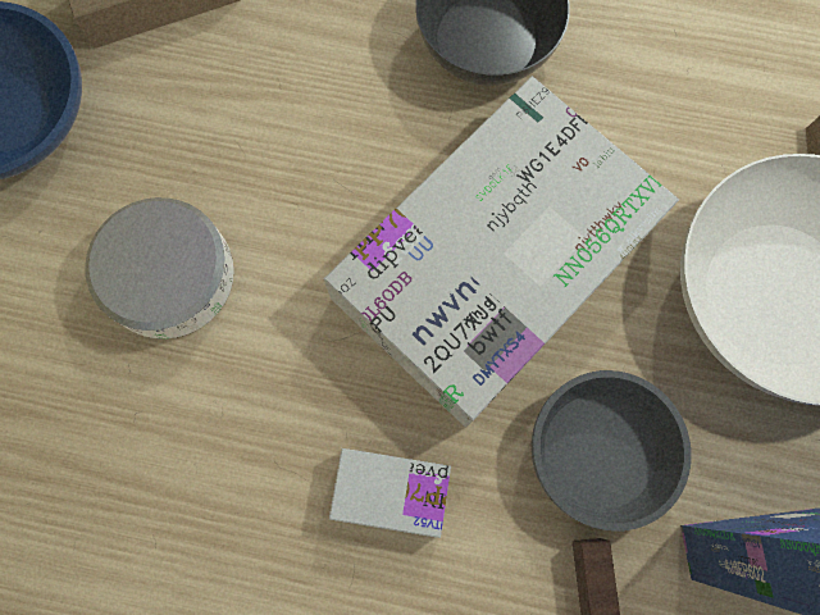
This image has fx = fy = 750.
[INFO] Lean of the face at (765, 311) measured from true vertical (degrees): 90
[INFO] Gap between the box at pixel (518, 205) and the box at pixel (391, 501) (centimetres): 2.6
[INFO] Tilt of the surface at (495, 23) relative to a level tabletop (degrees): 0
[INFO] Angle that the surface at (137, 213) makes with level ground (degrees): 1
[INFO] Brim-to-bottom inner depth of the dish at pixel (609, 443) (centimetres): 2.8
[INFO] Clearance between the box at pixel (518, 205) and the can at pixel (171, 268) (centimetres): 6.4
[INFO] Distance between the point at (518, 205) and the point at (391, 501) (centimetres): 19.0
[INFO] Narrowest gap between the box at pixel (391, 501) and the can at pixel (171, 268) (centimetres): 11.9
